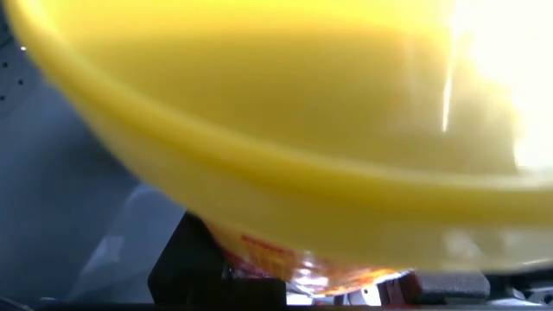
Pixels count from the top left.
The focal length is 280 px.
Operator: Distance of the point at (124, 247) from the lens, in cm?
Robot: 24.7 centimeters
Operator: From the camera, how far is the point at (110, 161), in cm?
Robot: 28.6 centimeters
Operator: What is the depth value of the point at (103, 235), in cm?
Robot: 24.9 centimeters
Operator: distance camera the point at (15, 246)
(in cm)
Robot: 23.4 centimeters
